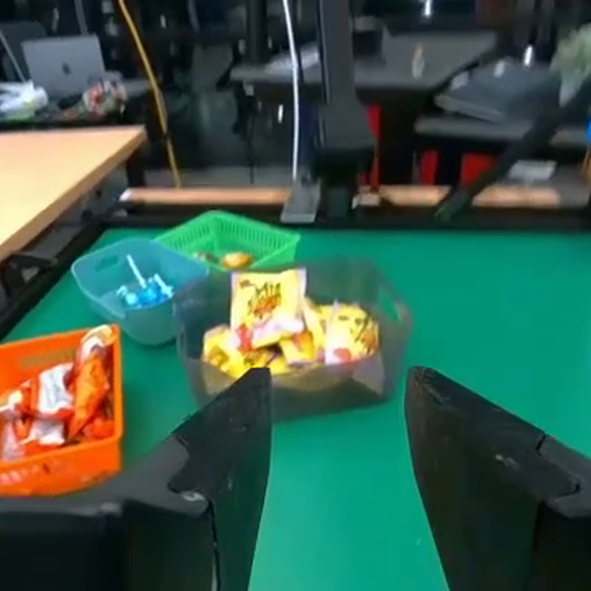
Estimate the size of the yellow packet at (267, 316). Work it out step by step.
Real span ≈ 7.1 cm
Edge pixels: (267, 273), (267, 345)
Span in pixels = 345 - 273 = 72 px
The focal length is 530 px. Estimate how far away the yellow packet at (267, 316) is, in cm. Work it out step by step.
Distance from the camera = focal length · real span / span in pixels = 530 · 7.1 / 72 = 52.3 cm
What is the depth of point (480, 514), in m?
0.073
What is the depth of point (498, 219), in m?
0.754
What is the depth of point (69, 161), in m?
1.076
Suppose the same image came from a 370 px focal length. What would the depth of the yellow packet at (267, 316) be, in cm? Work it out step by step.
Distance from the camera = focal length · real span / span in pixels = 370 · 7.1 / 72 = 36.5 cm
